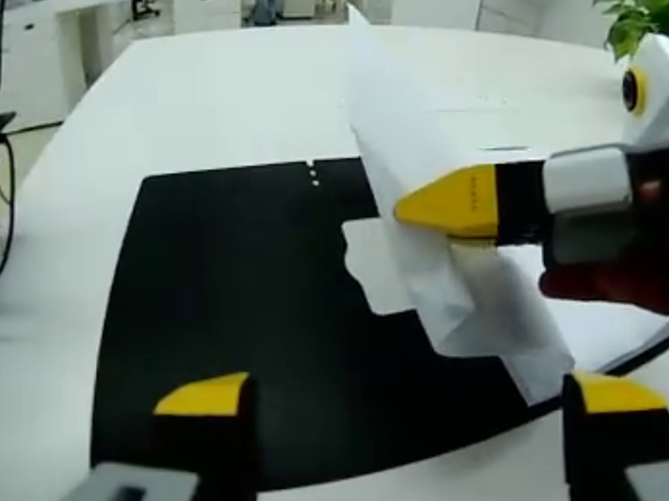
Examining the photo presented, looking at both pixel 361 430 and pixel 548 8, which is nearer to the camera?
pixel 361 430

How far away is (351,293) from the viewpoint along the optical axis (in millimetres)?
299

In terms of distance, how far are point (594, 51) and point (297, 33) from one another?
1092 mm

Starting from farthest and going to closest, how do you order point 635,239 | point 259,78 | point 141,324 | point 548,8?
point 548,8 → point 259,78 → point 141,324 → point 635,239

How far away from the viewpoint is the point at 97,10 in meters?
2.311

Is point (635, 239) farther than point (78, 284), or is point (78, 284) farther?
point (78, 284)

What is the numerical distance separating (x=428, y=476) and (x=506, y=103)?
0.601 metres

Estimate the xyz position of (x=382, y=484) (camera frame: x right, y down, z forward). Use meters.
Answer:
(0.020, 0.129, 0.196)

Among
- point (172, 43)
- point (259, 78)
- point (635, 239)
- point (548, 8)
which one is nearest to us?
point (635, 239)

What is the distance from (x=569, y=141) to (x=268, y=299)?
19.09 inches

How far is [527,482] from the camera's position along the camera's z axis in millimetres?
187

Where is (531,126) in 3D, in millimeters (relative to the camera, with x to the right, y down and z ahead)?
(292, -184, 536)

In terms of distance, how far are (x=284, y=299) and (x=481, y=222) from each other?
177 mm

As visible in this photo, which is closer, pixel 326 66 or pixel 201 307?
pixel 201 307

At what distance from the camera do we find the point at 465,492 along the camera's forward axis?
0.188 metres

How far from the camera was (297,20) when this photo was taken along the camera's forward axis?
431.2 cm

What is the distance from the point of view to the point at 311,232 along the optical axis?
1.150 feet

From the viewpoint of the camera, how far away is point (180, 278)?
1.006 ft

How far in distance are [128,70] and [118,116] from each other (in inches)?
9.96

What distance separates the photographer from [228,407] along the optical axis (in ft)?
0.311

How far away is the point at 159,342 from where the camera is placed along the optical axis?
10.32 inches

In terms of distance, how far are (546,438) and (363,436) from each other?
111 millimetres

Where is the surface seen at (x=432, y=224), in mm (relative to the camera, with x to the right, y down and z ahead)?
(41, -11, 165)
